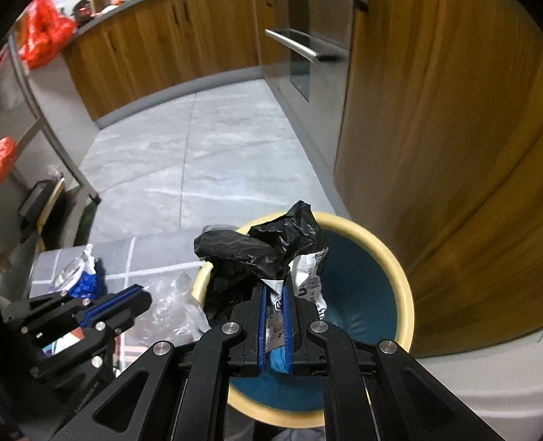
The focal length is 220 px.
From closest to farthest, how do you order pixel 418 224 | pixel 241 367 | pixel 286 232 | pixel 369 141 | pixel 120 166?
pixel 241 367 → pixel 286 232 → pixel 418 224 → pixel 369 141 → pixel 120 166

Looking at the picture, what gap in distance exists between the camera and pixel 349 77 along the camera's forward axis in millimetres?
315

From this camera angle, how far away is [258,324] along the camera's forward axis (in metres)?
0.080

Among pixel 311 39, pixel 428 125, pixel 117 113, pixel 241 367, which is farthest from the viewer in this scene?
pixel 117 113

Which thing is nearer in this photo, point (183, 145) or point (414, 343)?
point (414, 343)

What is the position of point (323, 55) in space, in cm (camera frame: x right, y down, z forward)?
(9.6, -31.4, 32.8)

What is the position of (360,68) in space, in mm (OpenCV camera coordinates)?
(138, -243, 273)

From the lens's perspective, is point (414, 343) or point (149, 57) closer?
point (414, 343)

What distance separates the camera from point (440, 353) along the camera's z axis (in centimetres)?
20.0

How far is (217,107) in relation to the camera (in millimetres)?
1040

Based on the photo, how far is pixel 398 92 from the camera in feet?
0.699

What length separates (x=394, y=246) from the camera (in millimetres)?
313

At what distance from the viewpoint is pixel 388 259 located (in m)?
0.243

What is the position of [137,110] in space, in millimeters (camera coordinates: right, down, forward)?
(-901, -748, 1167)

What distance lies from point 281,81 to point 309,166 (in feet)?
1.358

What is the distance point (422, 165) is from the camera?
216mm

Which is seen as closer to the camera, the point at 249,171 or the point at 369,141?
the point at 369,141

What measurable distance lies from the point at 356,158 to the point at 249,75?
46.40 inches

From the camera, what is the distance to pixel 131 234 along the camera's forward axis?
620 millimetres

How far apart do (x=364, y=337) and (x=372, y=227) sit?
0.200 meters

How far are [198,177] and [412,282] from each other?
697mm

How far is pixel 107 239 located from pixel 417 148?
0.859 meters

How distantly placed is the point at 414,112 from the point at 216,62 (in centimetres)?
129.9
